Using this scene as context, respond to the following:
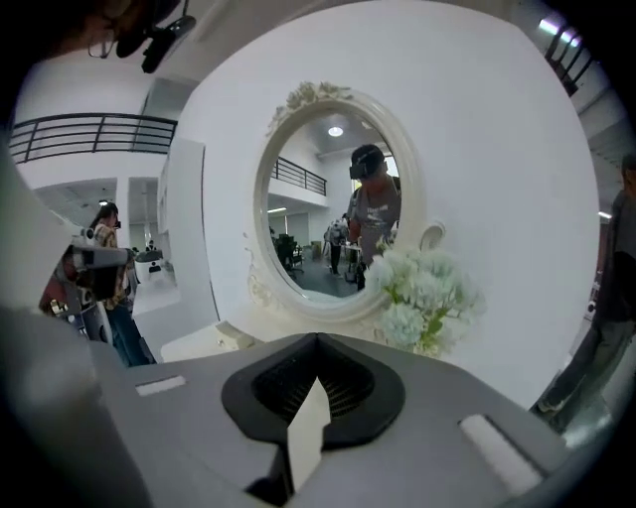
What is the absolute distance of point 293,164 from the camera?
0.448 meters

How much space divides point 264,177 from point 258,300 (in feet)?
1.639

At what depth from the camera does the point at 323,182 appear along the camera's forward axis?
1.348 feet

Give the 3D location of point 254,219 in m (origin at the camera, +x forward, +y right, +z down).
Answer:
(0.560, -0.251, -0.149)

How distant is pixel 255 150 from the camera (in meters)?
0.493

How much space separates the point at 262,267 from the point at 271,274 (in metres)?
0.051

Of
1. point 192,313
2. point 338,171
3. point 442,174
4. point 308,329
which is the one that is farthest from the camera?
point 192,313

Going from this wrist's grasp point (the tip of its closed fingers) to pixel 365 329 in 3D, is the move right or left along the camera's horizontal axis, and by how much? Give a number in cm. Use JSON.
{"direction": "right", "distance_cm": 13.5}

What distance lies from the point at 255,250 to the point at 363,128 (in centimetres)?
53.9

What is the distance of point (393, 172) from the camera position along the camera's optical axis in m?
0.295

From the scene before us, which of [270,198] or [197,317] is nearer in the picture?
[270,198]

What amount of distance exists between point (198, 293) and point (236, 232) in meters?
0.736

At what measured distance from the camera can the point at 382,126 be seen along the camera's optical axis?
0.919 feet

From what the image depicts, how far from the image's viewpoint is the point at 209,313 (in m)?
1.010

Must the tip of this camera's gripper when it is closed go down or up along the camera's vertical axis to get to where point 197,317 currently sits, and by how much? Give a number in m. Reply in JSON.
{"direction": "down", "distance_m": 0.418}

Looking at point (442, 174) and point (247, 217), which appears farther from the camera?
point (247, 217)

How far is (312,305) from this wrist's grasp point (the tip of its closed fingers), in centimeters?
37.8

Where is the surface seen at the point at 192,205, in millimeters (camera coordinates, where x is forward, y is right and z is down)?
(876, -914, -376)

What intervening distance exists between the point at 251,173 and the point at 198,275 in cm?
89.7

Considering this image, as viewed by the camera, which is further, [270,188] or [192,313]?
[192,313]

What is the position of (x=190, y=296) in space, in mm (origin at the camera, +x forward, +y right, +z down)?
(919, -965, 290)

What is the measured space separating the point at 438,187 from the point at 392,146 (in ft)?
0.462

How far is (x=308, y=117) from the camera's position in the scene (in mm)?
353

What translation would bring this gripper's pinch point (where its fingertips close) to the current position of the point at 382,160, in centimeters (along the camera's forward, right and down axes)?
(19.5, 15.4, -28.1)

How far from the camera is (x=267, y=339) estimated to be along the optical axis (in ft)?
1.412

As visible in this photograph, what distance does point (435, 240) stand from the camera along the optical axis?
28.6 centimetres

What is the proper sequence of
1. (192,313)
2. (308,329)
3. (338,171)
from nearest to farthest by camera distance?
(338,171)
(308,329)
(192,313)
